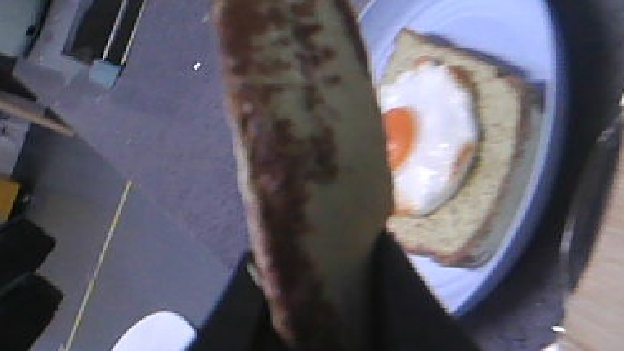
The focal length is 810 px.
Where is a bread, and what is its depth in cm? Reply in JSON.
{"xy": [302, 100], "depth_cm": 9.4}
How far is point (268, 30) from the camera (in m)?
0.097
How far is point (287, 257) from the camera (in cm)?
9.2
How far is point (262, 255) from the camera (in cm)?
9.3
